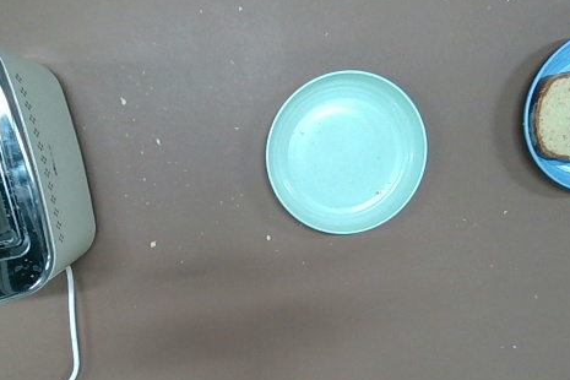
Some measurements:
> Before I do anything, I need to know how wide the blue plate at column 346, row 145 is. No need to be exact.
20 cm
